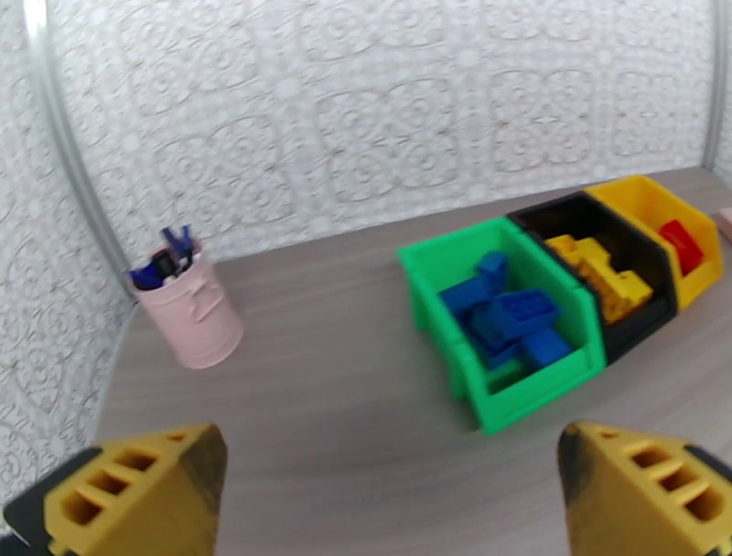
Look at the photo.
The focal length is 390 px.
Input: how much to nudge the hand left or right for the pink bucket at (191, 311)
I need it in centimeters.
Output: Best guess: 18.9 centimeters to the left.
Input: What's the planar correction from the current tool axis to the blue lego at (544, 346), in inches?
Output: Shift 5.3 inches to the right and 4.4 inches down.
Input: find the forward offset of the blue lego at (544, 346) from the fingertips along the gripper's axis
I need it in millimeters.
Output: Roughly 176 millimeters.
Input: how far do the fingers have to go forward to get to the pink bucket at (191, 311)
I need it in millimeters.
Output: Close to 221 millimeters.
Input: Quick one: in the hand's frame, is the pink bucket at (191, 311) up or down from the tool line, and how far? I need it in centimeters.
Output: It's 10.9 centimeters down in the gripper's frame.
